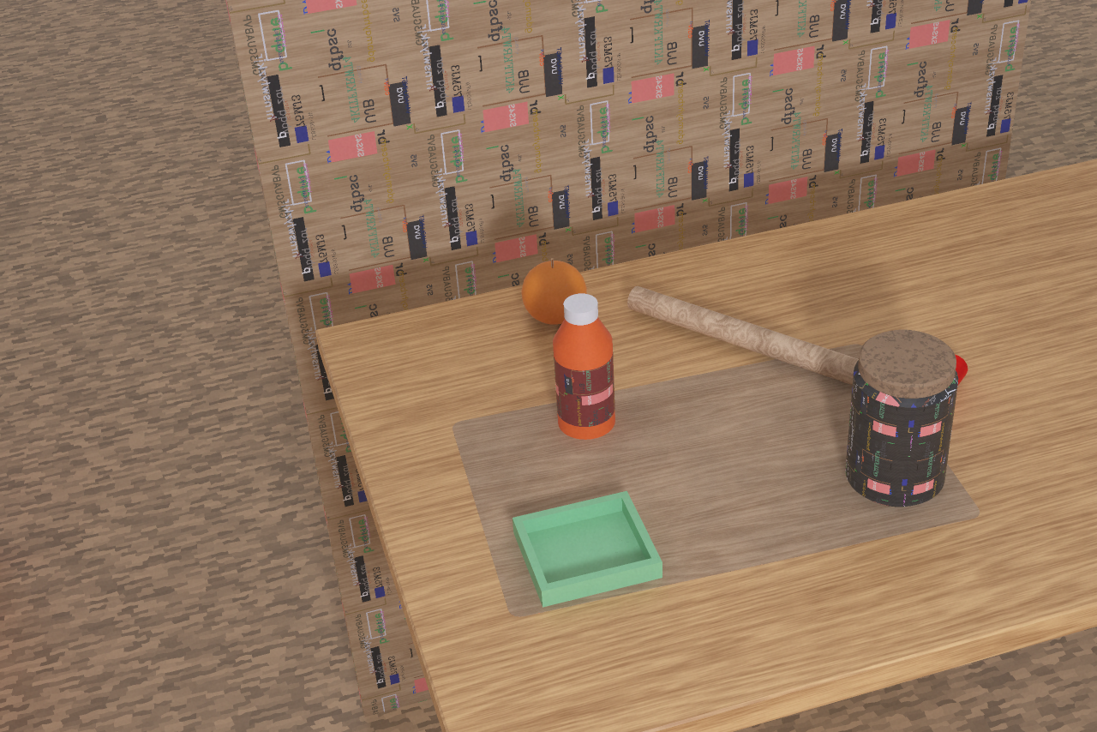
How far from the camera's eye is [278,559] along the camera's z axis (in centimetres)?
257.9

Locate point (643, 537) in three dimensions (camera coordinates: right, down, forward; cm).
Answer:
(7.9, 14.3, 127.7)

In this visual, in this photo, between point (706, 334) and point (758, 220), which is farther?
point (758, 220)

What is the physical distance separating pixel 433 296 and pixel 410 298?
0.028 metres

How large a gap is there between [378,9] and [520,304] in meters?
0.366

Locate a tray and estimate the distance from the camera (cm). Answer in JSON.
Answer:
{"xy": [586, 549], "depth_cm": 129.2}

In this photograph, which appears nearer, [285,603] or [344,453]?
[344,453]

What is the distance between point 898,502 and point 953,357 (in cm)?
13.6

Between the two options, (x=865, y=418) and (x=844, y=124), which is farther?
(x=844, y=124)

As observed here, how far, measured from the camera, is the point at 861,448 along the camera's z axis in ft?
4.247

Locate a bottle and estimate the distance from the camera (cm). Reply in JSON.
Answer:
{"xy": [584, 370], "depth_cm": 136.2}

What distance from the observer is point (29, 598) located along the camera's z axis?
8.321 ft

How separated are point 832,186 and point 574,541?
860 mm

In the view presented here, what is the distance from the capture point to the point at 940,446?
4.198ft

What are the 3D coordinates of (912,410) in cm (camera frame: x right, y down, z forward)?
(29.4, 3.6, 124.4)

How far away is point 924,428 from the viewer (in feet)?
4.123

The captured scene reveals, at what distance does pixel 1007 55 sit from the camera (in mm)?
1953

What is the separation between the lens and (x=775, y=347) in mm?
1473

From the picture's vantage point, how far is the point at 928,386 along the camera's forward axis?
4.052 feet
